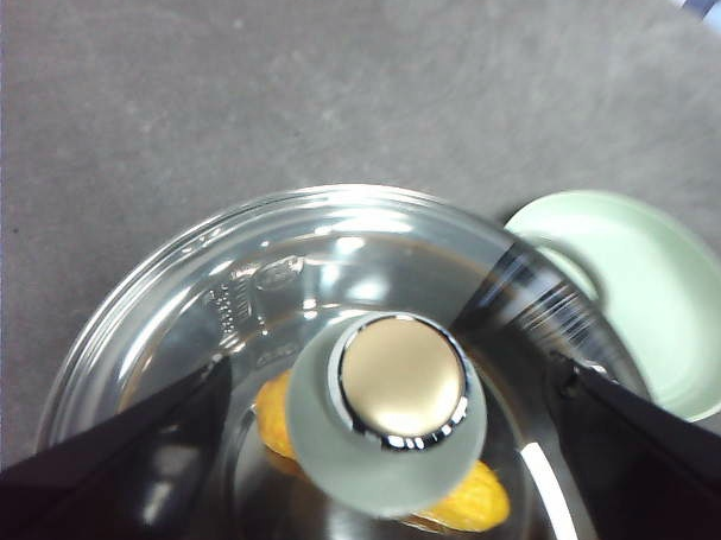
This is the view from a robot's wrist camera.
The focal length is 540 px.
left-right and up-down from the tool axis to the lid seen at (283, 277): left by 5 centimeters, down by 3 centimeters
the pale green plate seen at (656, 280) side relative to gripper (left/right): right
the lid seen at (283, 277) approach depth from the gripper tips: 14 centimeters
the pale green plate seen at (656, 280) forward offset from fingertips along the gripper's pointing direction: 30 centimeters
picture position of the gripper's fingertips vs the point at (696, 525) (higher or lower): higher
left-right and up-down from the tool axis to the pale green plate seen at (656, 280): right by 22 centimeters, down by 10 centimeters
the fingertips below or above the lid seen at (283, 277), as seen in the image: below
